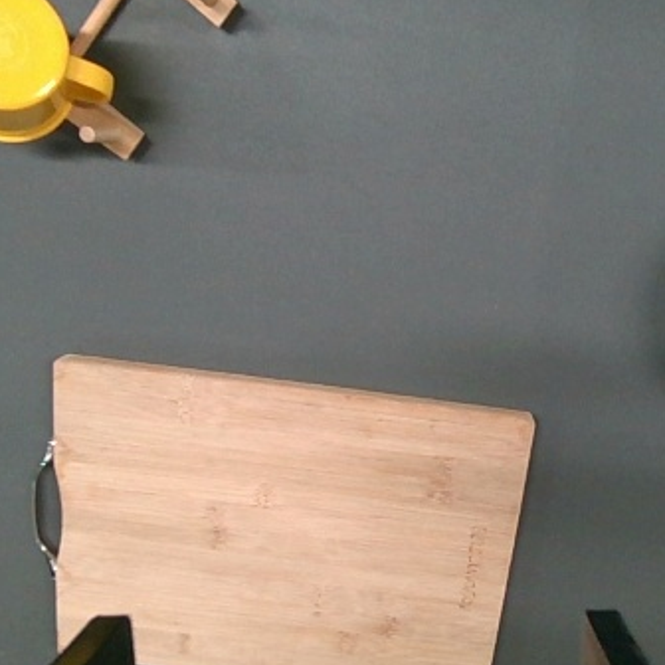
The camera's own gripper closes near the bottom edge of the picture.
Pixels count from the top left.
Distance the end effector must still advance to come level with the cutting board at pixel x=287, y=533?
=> 0.380 m
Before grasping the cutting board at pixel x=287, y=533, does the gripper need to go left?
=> yes
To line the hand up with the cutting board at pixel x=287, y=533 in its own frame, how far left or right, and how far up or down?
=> left by 0.078 m, down by 0.087 m
